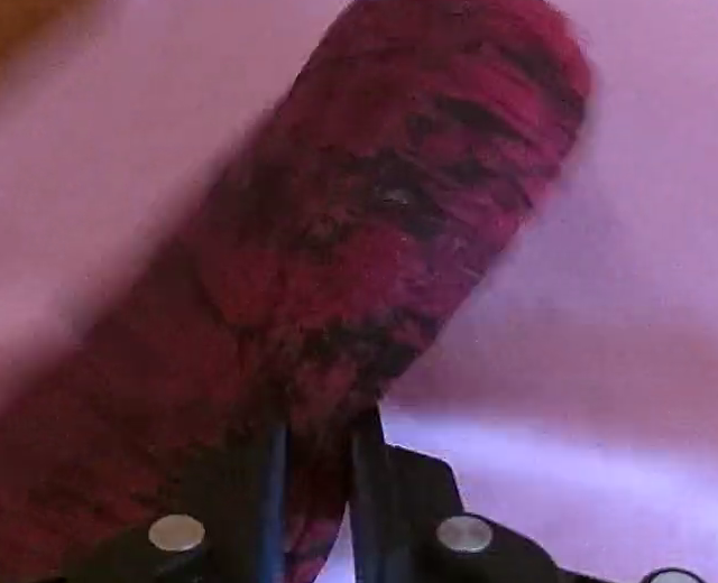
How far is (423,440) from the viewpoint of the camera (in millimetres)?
136

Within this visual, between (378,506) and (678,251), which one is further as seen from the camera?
(678,251)

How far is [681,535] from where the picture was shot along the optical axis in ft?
0.347

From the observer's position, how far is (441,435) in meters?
0.135

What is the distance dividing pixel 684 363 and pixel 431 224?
5.6 cm

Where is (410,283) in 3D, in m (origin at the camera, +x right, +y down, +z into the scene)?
(0.009, -0.001, 0.118)

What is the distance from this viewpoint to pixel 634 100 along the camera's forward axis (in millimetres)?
166

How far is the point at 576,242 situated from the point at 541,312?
0.019 meters

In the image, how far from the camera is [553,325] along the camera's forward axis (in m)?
0.138

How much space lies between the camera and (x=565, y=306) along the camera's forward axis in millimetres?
139

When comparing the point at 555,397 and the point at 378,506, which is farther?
the point at 555,397

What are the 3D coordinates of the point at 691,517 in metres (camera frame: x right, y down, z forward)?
(0.058, 0.040, 0.107)

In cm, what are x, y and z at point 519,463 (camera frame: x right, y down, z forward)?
(3.0, 3.2, 12.5)

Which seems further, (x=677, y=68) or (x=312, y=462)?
(x=677, y=68)

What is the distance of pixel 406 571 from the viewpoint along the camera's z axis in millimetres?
79

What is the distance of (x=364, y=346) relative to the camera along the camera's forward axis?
0.379ft

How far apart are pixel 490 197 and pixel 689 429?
0.187 feet

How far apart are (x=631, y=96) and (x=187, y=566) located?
0.505 ft

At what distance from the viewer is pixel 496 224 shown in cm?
12.6

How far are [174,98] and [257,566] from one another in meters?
0.204
